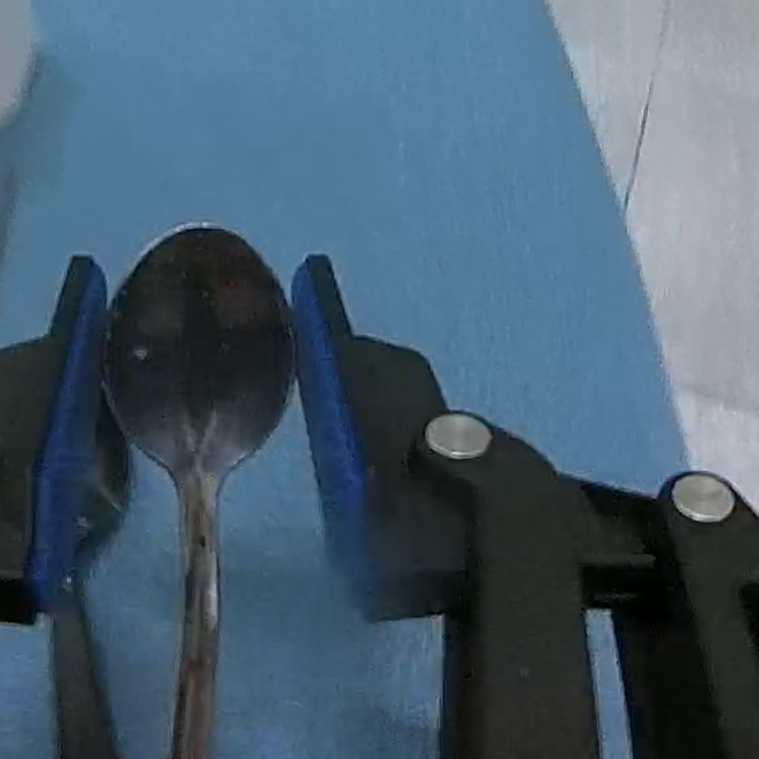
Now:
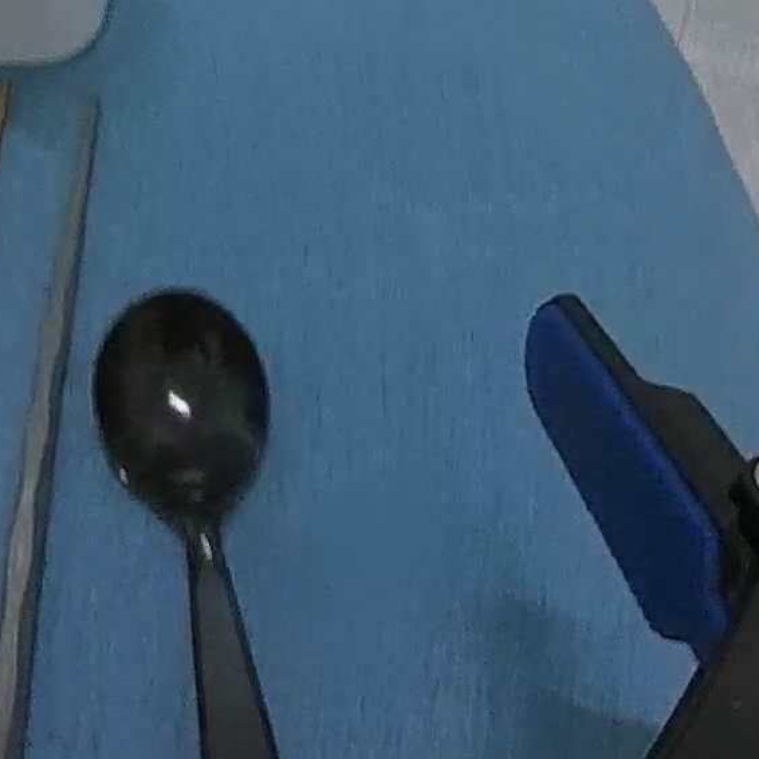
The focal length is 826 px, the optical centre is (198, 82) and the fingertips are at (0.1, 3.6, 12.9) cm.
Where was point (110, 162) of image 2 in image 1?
[20, 232]
